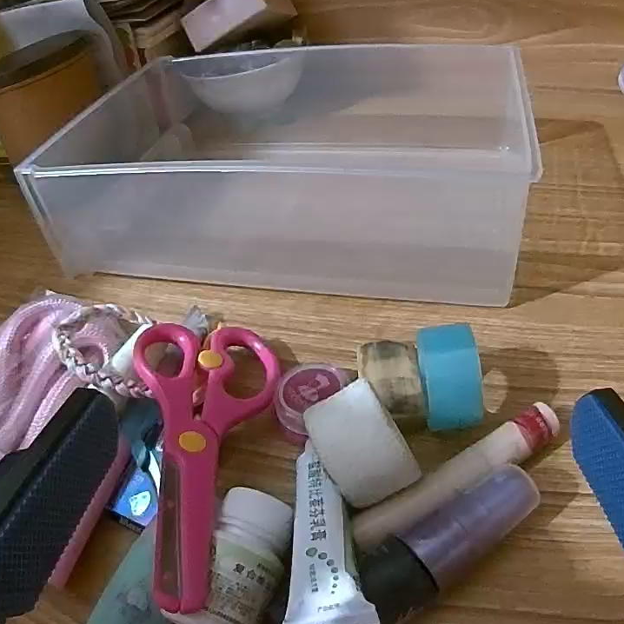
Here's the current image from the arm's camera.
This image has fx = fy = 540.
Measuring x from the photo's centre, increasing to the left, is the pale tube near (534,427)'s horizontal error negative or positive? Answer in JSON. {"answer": "negative"}
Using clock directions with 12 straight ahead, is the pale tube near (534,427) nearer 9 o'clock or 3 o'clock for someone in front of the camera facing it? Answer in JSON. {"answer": "9 o'clock"}
